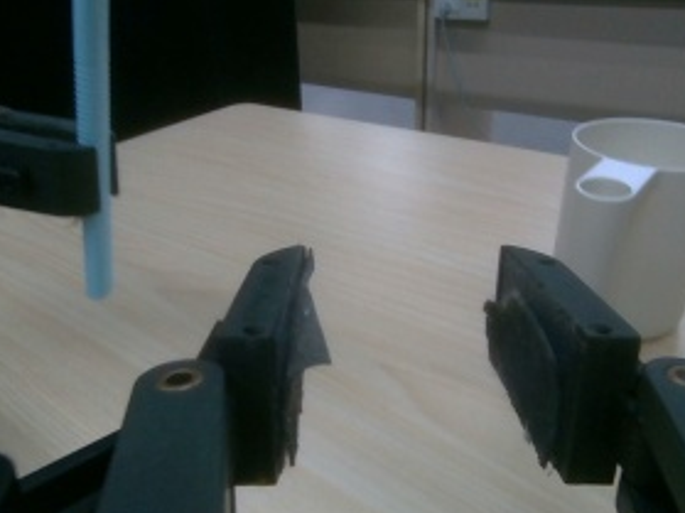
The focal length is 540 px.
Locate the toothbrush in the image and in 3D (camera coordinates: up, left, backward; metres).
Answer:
(92, 116), at (0.044, 0.078, -0.167)

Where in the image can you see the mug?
(644, 217)

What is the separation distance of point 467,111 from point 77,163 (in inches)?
64.39

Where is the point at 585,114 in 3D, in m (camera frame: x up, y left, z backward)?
(0.396, -0.676, -1.461)

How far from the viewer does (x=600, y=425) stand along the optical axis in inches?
2.86

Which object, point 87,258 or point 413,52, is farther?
point 413,52

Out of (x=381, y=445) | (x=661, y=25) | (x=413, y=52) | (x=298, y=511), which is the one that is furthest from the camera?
(x=413, y=52)

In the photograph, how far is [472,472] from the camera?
21.8cm

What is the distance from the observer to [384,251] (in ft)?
1.21

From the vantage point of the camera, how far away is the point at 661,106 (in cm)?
133.7

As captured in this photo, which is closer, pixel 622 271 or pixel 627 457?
pixel 627 457

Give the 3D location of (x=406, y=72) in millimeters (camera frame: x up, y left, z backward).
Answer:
(597, -208, -1718)

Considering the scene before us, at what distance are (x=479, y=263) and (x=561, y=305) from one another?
281mm

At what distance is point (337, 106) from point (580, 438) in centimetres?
269.2

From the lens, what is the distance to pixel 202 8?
1418 millimetres

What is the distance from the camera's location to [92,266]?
0.609 ft

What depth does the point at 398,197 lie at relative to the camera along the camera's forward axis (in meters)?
0.44

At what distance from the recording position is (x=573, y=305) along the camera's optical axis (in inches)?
3.00

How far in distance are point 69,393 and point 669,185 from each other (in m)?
0.30
